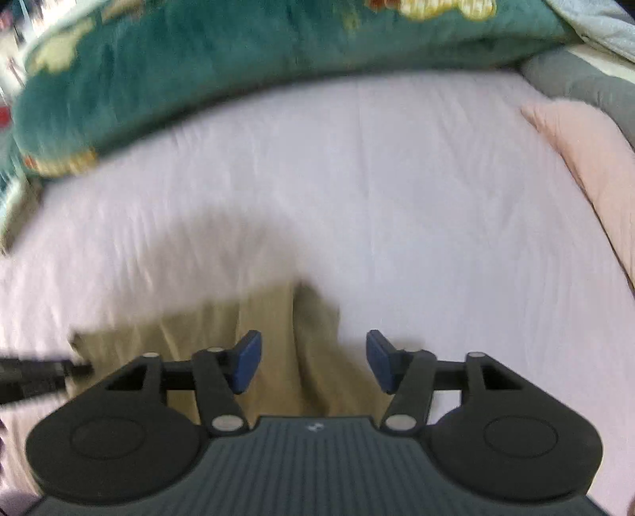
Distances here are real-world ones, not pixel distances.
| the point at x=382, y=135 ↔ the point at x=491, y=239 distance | 19 cm |
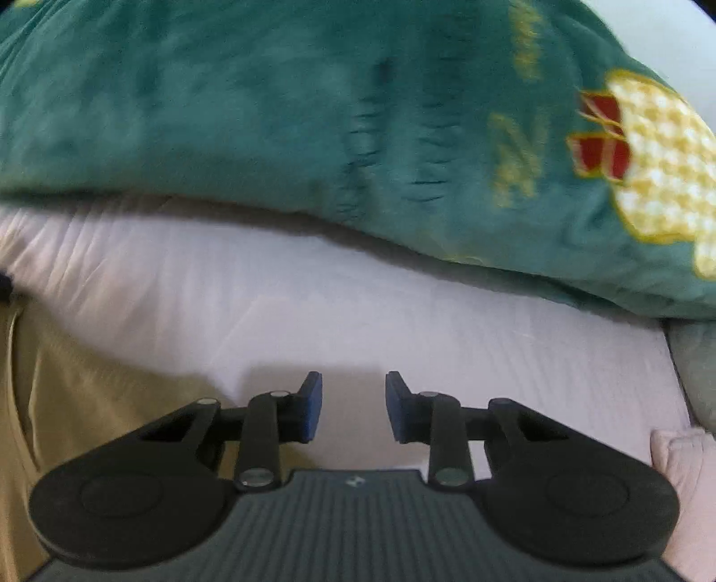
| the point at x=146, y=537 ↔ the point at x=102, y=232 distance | 25 cm |
